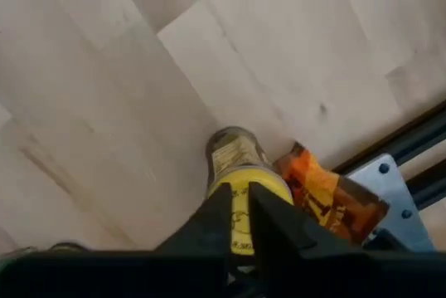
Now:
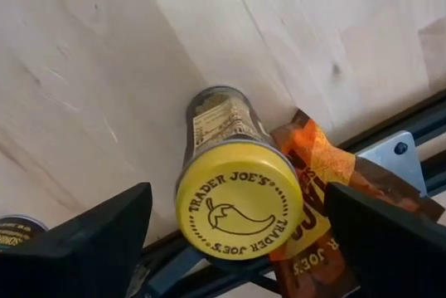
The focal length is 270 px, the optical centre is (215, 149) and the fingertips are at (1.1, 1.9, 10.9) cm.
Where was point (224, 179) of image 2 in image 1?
[237, 195]
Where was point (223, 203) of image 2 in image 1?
[237, 211]
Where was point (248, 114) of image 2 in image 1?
[253, 147]
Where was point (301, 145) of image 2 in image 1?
[298, 170]
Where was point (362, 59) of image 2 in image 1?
[343, 99]
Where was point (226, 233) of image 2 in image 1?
[242, 233]
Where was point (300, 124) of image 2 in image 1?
[298, 153]
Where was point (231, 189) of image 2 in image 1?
[242, 201]
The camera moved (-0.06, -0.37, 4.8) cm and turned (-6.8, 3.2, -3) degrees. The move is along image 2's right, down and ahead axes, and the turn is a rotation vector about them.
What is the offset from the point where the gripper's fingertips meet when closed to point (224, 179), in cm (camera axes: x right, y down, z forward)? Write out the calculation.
Match in image 1: (237, 195)
Lens distortion: small
Corrected for the turn = (237, 195) rotated by (6.8, -3.2, 3) degrees = (220, 163)
Shift in y = 163 - 179 = -16 px
Pixels from centre = 163 - 149 = 14 px
Depth = (focal length · move down - pixels from centre · move ahead) / shift = (270 · (-0.37) - 14 · 4.8) / (-16) = (-99.9 - 67.2) / (-16) = -167.1 / (-16) = 10.4 cm
Right of the camera = (x - centre x) · depth / focal length = (224 - 215) · 10.4 / 270 = 0.3 cm
Down from the camera = (y - centre y) · depth / focal length = (179 - 149) · 10.4 / 270 = 1.2 cm
Offset = (right, down, depth) - fingertips = (0.3, 1.2, 10.4) - (1.1, 1.9, 10.9) = (-0.8, -0.7, -0.5) cm
Is that point where the fingertips would close? yes
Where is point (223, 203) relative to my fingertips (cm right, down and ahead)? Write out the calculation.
Match in image 1: (237, 211)
Lens distortion: small
Corrected for the turn = (237, 211) rotated by (6.8, -3.2, 3) degrees = (219, 179)
Shift in y = 179 - 203 = -24 px
Pixels from centre = 179 - 149 = 30 px
Depth = (focal length · move down - pixels from centre · move ahead) / shift = (270 · (-0.37) - 30 · 4.8) / (-24) = (-99.9 - 144) / (-24) = -243.9 / (-24) = 10.2 cm
Right of the camera = (x - centre x) · depth / focal length = (223 - 215) · 10.2 / 270 = 0.3 cm
Down from the camera = (y - centre y) · depth / focal length = (203 - 149) · 10.2 / 270 = 2.0 cm
Offset = (right, down, depth) - fingertips = (0.3, 2.0, 10.2) - (1.1, 1.9, 10.9) = (-0.8, 0.1, -0.7) cm
Is that point where the fingertips would close? yes
